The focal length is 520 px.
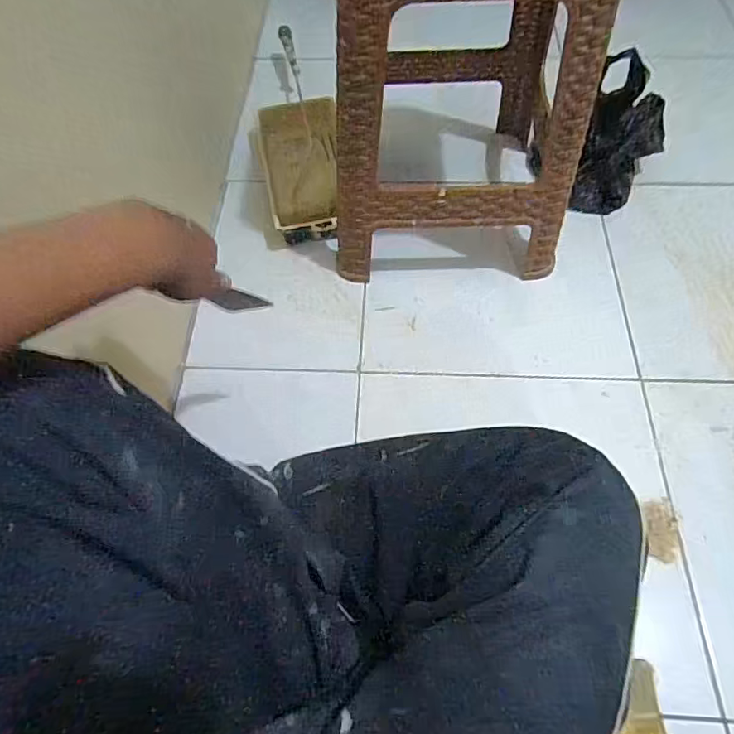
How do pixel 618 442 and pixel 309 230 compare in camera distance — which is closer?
pixel 618 442

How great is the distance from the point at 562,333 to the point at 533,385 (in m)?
0.115

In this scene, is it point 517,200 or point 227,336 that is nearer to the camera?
point 517,200

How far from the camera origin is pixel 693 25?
1336mm

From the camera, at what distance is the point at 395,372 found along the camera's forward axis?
758 mm

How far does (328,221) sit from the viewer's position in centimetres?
82.9

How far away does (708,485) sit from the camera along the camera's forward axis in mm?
683

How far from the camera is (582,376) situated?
73.7 cm

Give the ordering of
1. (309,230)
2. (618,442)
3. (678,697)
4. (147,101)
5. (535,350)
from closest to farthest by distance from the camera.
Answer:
(678,697) < (618,442) < (535,350) < (309,230) < (147,101)

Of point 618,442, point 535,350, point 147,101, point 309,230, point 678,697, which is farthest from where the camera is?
point 147,101

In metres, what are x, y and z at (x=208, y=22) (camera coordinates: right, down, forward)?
(-0.327, -0.709, 1.065)

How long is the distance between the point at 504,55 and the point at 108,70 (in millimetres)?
685

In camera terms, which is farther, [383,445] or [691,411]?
[691,411]

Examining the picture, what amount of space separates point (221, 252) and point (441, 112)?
0.519m

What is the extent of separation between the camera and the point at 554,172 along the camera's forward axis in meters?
0.677

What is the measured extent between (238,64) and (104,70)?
29.4 cm

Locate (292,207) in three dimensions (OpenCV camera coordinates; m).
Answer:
(-0.123, -0.261, 0.845)

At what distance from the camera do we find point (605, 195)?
88.2 cm

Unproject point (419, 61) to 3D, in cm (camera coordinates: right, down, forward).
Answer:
(9.1, -53.0, 89.7)

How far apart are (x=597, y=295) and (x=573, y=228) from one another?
0.455ft

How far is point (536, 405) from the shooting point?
0.709 metres

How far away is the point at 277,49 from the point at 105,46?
1.242 feet

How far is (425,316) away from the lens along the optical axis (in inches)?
31.75
